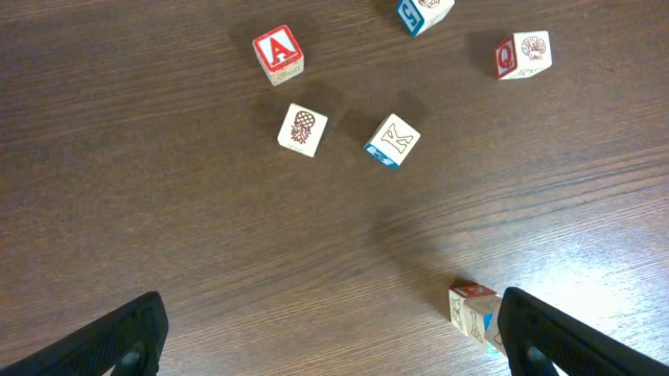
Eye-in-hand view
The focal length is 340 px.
> Along the viewing direction, how far away is the butterfly block at (277, 50)? No need to be exact. Tell me briefly.
The camera is 10 in from the butterfly block at (277, 50).
> To aim the TCP right at the butterfly block at (277, 50), is that up or down in the image? Tell me briefly.
It has to go up to point at the butterfly block at (277, 50).
> Which side of the fingers is the butterfly block at (277, 50) on, and how far over? No need to be exact. Tell me briefly.
Around 2 in left.
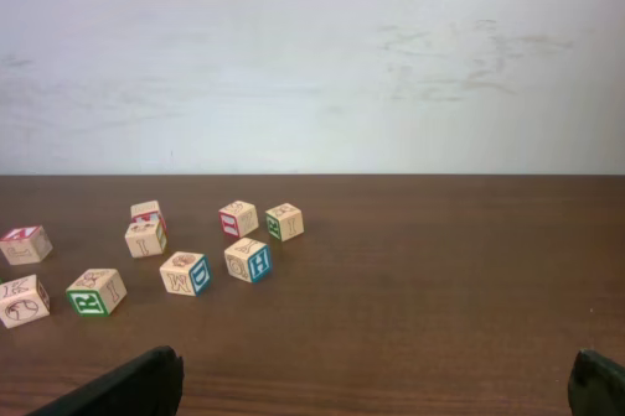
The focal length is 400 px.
> Along the viewing direction, how far away is the green block at (86, 299)? No need to be exact. Tell me briefly.
The camera is 14 in from the green block at (86, 299).
> Which side of the fingers is the green block at (86, 299) on, and how far over? No need to be exact. Tell me briefly.
Around 10 in left.
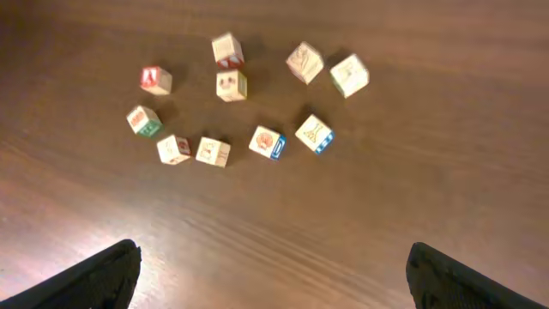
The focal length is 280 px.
> Along the viewing direction, how far away is the green block at (153, 127)? No need to be exact. Tell me briefly.
The camera is 17 in from the green block at (153, 127).
> Which side of the fingers is the green block at (153, 127) on, and how far over? No need to be exact. Tell me briefly.
Around 7 in left.
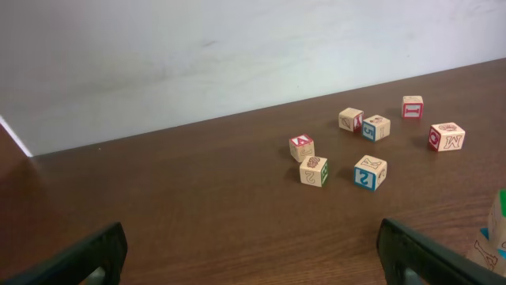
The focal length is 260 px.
> Along the viewing direction, how far away is the butterfly block at (369, 172)? No need to be exact. Tell me briefly.
The camera is 13 in from the butterfly block at (369, 172).
> Which side of the fingers is the butterfly block at (369, 172) on, and how far over? No need to be exact. Tell me briefly.
Around 6 in right.
